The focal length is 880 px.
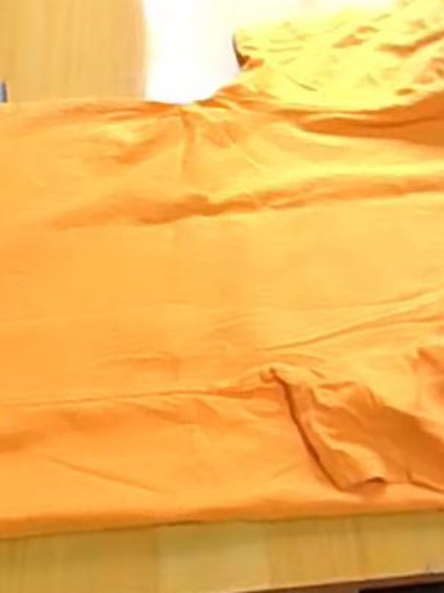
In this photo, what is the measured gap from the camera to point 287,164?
604mm

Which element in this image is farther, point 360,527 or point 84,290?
point 84,290

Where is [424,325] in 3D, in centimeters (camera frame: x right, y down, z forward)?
(12.0, 1.8, 51.7)

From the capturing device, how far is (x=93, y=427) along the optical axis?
1.571ft

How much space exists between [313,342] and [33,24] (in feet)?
1.22

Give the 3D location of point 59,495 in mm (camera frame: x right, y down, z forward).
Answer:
(-83, 102, 455)

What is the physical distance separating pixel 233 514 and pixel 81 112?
12.79 inches

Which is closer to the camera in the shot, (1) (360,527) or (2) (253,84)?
(1) (360,527)

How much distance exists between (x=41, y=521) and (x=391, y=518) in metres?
0.18

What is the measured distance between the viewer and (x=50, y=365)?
505mm

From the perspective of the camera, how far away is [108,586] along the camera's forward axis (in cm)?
43.6

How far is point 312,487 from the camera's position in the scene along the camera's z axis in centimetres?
45.1

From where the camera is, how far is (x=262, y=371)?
1.622ft

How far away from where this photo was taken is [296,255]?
55.9 centimetres

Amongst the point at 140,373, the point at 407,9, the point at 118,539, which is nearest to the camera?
the point at 118,539

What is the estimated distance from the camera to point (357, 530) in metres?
0.45

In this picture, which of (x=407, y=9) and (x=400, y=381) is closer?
(x=400, y=381)

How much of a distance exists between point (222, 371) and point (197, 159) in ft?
0.56

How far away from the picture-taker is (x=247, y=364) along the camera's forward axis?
0.50 metres

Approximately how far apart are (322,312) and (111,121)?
214mm

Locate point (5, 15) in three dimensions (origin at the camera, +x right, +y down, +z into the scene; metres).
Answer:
(-0.173, -0.224, 0.719)

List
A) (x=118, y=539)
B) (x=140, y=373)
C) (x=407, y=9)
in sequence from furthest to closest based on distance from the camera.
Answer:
(x=407, y=9)
(x=140, y=373)
(x=118, y=539)

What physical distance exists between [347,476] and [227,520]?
0.07 metres
